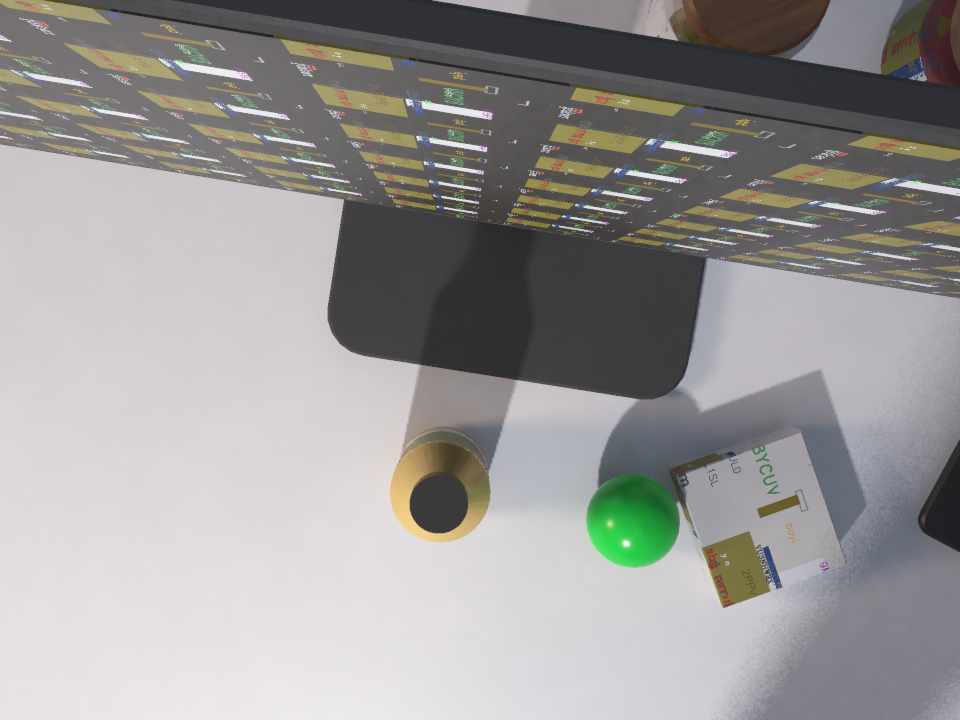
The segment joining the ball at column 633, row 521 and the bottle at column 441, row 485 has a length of 127 mm.
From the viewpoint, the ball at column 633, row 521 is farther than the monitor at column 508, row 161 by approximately 334 mm.
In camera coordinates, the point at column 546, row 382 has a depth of 675 mm.
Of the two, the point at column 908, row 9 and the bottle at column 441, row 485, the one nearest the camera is the bottle at column 441, row 485.
